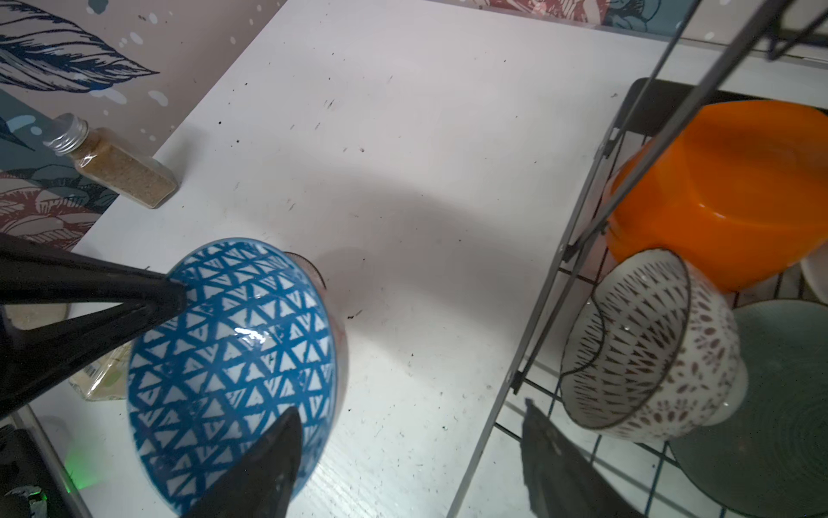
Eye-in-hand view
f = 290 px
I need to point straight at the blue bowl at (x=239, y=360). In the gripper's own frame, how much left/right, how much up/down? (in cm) 10.2cm left, 4.5cm down
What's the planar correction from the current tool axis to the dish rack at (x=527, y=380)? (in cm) 9.8cm right, 10.8cm down
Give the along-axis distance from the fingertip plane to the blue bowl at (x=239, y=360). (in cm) 6.9cm
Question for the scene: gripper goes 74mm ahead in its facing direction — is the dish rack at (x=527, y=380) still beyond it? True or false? true
